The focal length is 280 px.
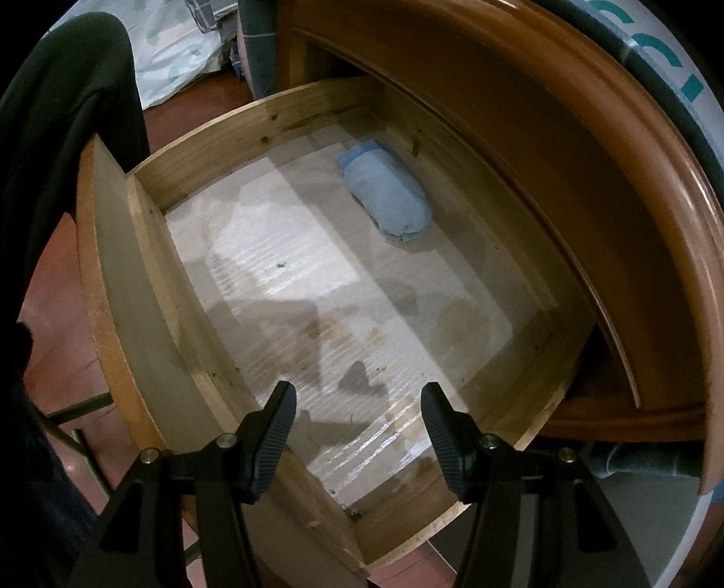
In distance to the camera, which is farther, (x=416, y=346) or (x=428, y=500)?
(x=416, y=346)

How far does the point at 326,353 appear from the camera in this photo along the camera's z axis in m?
0.276

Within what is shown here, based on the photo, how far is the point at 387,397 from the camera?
0.898 ft

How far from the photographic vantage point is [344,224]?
0.315m

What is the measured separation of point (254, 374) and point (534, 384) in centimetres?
28.5

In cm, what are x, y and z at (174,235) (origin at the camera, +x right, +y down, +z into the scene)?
(-21.9, -9.2, 27.3)

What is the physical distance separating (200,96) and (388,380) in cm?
113.6

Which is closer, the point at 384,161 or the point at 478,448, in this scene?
the point at 478,448

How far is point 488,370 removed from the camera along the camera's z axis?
293 mm

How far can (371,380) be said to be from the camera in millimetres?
276

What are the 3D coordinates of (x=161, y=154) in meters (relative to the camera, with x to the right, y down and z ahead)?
(-0.208, -0.167, 0.205)

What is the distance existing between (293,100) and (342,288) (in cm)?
24.2

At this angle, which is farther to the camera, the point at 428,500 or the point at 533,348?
the point at 533,348

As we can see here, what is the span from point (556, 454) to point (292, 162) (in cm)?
38.3

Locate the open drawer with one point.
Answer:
(150, 317)

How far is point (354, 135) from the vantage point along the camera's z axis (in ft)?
1.125

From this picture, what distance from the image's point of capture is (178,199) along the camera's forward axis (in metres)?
0.281

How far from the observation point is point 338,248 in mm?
306
